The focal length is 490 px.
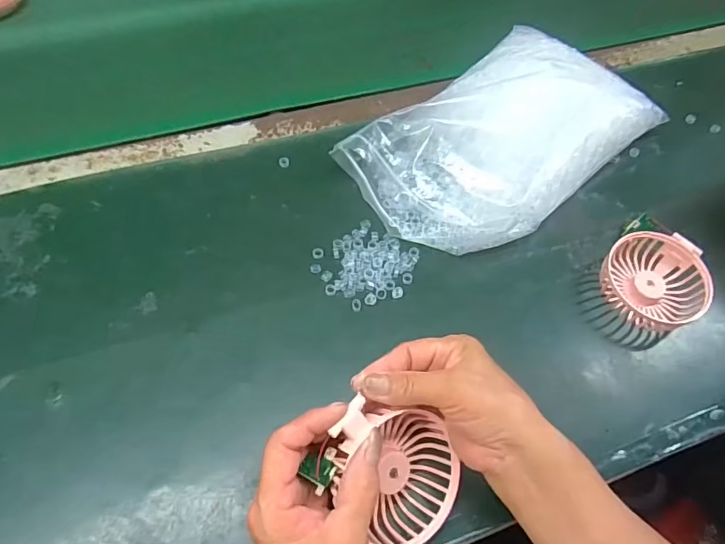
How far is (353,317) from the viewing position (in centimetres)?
41.9

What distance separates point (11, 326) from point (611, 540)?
0.454 m

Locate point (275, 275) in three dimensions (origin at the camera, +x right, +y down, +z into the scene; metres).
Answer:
(-0.074, 0.003, 0.435)

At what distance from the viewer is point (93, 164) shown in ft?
1.626

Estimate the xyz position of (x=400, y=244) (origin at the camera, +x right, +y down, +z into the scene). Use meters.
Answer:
(0.036, -0.025, 0.452)

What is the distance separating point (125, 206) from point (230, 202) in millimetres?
93

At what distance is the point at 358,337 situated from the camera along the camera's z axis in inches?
16.22

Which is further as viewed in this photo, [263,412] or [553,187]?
[553,187]

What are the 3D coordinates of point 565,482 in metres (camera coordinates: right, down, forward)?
(0.121, 0.125, 0.286)

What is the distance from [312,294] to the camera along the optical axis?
427 millimetres

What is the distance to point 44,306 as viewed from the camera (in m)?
0.414

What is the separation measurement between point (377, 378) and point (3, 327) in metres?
0.306

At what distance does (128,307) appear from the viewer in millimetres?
415

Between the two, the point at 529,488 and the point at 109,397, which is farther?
the point at 109,397

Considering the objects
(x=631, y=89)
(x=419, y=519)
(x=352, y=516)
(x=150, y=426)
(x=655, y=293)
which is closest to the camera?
(x=352, y=516)

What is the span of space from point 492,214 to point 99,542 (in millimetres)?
390

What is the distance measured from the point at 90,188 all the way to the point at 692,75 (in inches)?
26.66

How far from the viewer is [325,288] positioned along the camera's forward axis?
43.0 centimetres

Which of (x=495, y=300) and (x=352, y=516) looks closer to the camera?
(x=352, y=516)

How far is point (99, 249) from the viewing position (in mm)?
442

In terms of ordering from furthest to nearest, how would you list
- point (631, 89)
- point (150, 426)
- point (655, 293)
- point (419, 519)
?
1. point (631, 89)
2. point (655, 293)
3. point (150, 426)
4. point (419, 519)

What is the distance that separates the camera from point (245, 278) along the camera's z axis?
1.420 ft

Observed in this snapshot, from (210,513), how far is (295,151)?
33.3 cm
